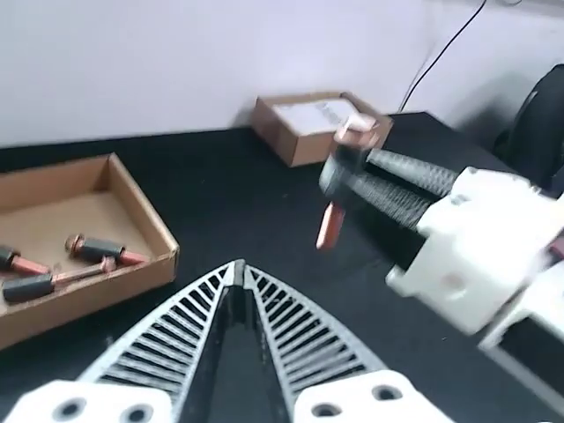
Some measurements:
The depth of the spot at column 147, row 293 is 15in.
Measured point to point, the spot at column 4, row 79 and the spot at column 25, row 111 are 2in apart.
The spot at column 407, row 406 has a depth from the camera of 3in.
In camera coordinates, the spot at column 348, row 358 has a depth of 4in.
